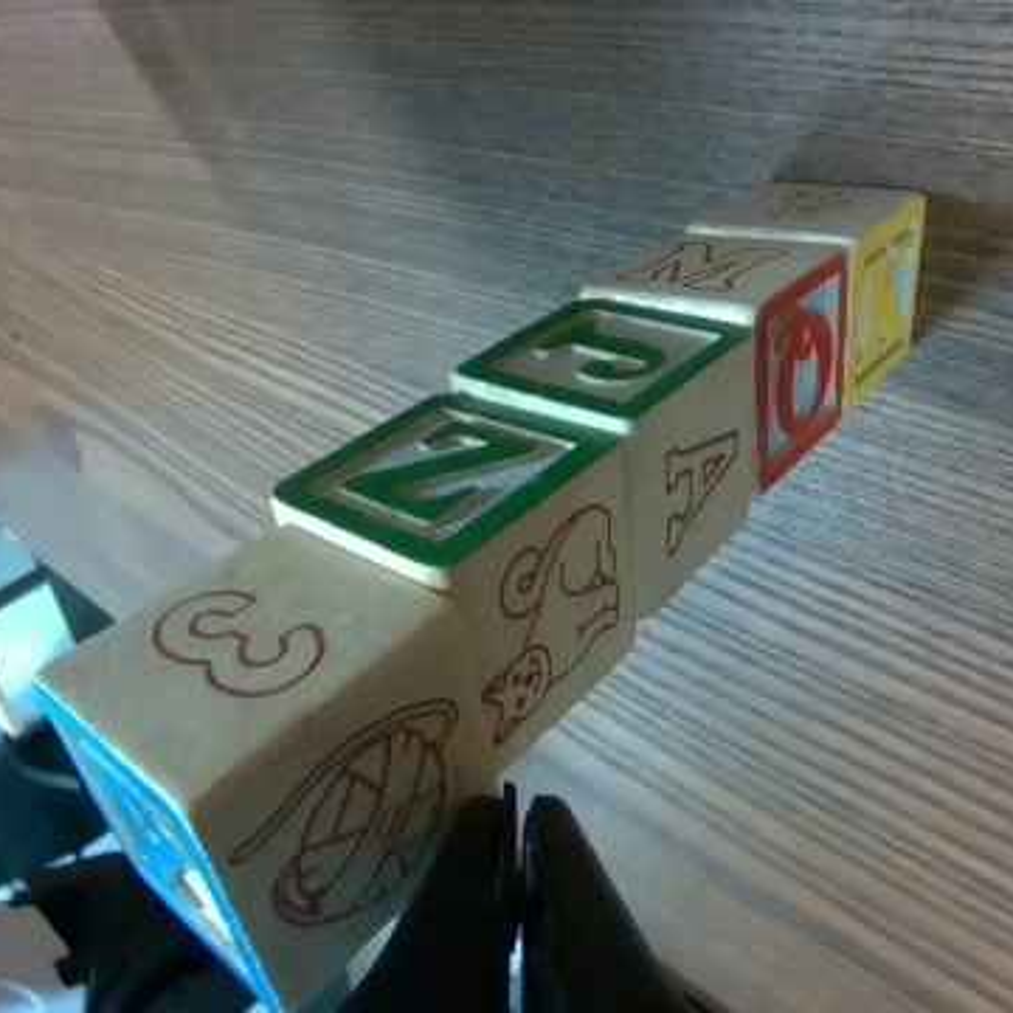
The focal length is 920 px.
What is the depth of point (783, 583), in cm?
21.8
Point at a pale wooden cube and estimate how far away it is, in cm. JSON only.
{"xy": [628, 370], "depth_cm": 11.4}
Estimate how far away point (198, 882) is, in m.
0.078
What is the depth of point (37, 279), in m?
0.429
